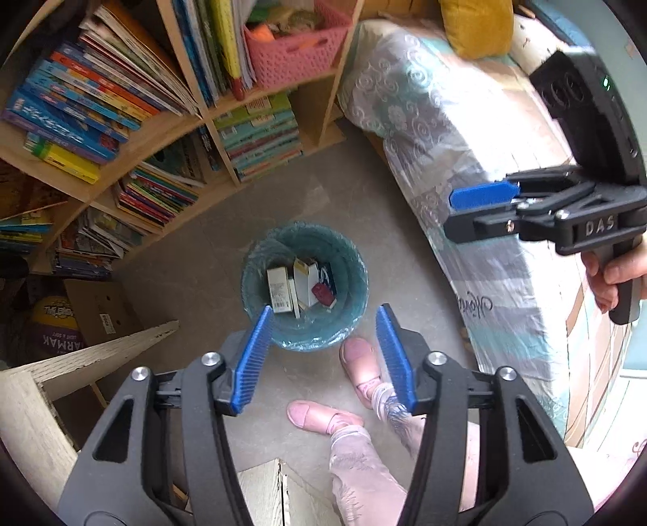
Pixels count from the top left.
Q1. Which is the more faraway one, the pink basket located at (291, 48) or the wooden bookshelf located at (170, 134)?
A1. Looks like the wooden bookshelf.

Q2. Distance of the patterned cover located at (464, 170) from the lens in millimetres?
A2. 416 mm, roughly.

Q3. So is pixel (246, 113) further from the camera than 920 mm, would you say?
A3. no

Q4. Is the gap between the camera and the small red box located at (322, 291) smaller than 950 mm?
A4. yes

